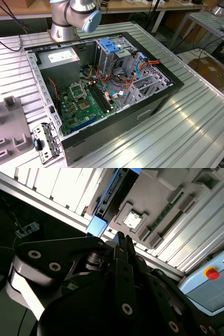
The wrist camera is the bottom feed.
In the real scene, pixel (x=156, y=258) and pixel (x=63, y=215) are separated by 11.2 inches, point to point.
Depth comparison of the disk near (x=114, y=196) and pixel (x=70, y=213): the farther is pixel (x=70, y=213).
The nearer to the camera, of pixel (x=104, y=246) and pixel (x=128, y=285), is pixel (x=128, y=285).
Depth-wise, of pixel (x=125, y=202) and pixel (x=156, y=258), the nearer is pixel (x=125, y=202).
The image puts pixel (x=48, y=195) at a depth of 12.5 inches.
The disk near (x=114, y=196) lies at a distance from pixel (x=48, y=195) of about 8.5 inches.
The 3D distance between pixel (x=125, y=202) and pixel (x=70, y=213) comes to 5.4 inches.
Pixel (x=63, y=215) appears at a camera distance of 13.6 inches.
